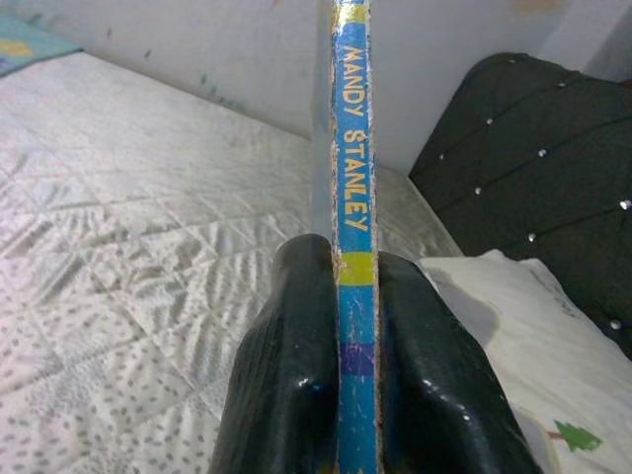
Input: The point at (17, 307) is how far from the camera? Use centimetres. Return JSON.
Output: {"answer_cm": 47.6}
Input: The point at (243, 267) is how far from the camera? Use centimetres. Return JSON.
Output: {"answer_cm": 71.5}
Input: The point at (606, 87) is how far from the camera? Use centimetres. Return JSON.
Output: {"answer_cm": 98.1}
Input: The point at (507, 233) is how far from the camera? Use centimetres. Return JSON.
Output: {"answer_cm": 106.2}
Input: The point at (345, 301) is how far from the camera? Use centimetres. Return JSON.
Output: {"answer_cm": 7.1}
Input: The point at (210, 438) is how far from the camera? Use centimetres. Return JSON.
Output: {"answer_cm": 44.6}
